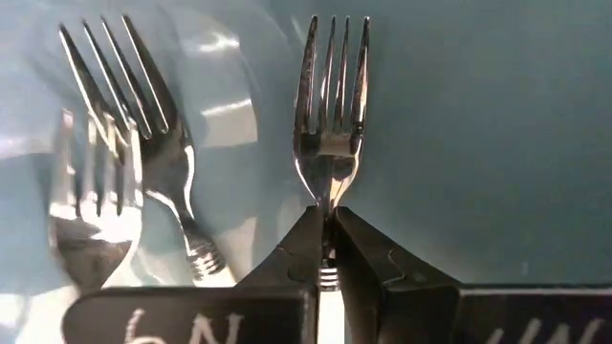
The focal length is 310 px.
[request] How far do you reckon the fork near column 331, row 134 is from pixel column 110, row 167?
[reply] about 7.9 centimeters
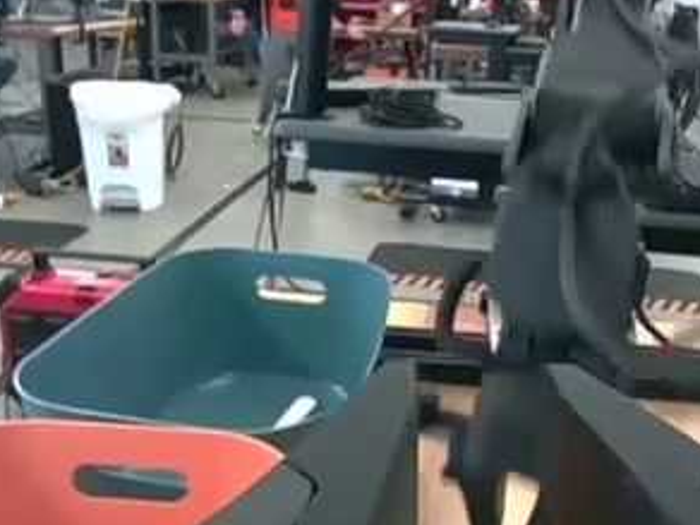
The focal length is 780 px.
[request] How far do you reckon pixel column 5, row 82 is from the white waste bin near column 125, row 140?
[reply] about 143.3 centimeters
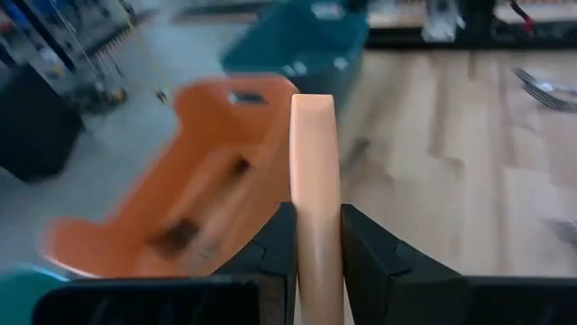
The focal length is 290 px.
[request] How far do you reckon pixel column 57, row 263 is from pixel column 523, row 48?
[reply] about 69.6 centimeters
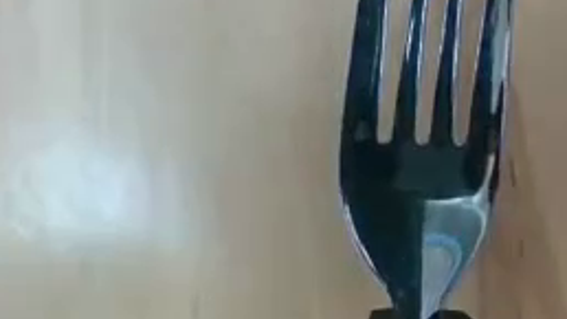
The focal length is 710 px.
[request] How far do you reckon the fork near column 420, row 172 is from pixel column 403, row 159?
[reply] about 0.3 centimeters
